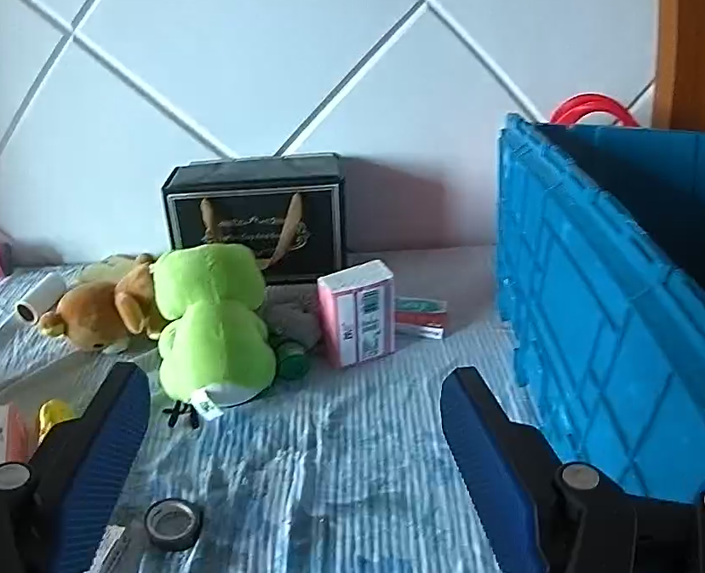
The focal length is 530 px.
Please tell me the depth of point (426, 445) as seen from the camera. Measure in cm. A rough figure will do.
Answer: Approx. 56 centimetres.
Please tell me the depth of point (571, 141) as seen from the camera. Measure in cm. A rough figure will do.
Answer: Approx. 59 centimetres.
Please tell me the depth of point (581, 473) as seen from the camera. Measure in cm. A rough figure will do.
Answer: Approx. 8 centimetres.
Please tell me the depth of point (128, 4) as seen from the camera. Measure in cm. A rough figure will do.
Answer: Approx. 71 centimetres.
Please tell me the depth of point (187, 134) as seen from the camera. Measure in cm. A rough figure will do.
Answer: Approx. 83 centimetres.
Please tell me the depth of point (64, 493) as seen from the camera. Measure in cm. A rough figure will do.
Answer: Approx. 7 centimetres.
